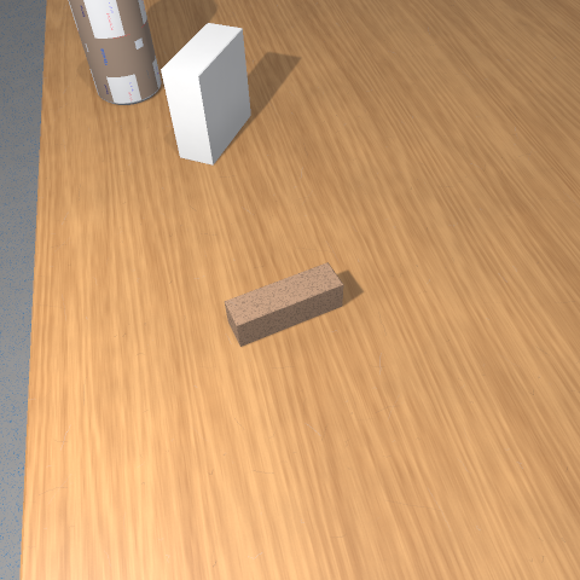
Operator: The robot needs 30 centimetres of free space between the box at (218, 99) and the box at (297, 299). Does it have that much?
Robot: No
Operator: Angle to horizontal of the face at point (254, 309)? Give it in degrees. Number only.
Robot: 1
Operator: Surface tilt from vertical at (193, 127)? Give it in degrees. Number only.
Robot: 0
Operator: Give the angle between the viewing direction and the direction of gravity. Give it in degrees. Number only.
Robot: 40
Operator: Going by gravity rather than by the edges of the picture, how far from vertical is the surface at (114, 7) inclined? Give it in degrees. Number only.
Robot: 0
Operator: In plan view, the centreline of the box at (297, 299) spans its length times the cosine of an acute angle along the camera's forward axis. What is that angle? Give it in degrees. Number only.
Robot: 67
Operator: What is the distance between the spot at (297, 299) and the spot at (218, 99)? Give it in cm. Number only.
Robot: 21
